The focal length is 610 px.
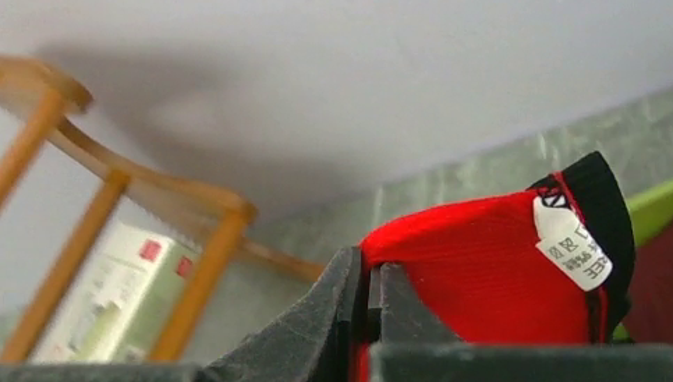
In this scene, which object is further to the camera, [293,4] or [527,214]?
[293,4]

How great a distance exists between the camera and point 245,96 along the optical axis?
0.487 m

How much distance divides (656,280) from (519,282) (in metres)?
0.297

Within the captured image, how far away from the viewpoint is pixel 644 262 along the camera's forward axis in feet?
1.321

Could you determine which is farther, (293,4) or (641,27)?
(641,27)

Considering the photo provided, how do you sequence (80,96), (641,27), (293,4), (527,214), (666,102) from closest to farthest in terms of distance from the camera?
(527,214) → (80,96) → (293,4) → (641,27) → (666,102)

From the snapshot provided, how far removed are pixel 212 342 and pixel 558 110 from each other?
387mm

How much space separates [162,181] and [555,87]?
334mm

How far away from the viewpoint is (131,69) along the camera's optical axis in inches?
17.87

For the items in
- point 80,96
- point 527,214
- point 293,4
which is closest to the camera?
point 527,214

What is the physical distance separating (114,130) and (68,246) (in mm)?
97

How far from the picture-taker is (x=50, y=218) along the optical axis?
0.576m

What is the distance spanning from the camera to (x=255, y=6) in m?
0.418

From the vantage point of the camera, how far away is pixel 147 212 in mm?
509

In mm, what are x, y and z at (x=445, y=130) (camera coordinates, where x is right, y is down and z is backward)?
(100, -55, -545)

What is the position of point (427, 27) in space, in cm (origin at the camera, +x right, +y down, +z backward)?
(6.8, -12.2, -44.7)

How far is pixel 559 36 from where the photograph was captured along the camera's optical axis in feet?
1.530

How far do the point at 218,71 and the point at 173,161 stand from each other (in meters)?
0.115

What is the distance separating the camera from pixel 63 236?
1.963 feet

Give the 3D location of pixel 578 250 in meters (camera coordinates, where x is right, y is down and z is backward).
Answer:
(0.059, 0.014, -0.142)

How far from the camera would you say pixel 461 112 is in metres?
0.528

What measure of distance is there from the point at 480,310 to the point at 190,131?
15.98 inches

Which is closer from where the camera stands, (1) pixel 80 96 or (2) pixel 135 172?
(1) pixel 80 96
